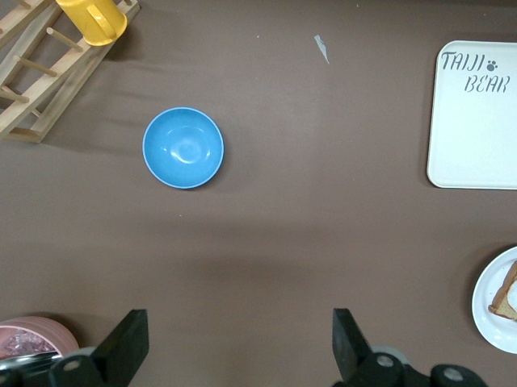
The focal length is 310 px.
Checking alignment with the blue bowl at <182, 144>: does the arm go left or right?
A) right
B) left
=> B
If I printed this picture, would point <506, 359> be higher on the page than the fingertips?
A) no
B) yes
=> A
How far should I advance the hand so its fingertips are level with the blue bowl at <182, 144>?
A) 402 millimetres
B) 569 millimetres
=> A
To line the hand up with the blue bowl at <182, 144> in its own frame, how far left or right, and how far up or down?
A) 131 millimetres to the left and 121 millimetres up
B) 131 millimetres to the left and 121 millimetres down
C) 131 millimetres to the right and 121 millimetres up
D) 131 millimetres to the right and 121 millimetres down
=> A
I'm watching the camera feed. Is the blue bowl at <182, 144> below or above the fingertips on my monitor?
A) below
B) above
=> B
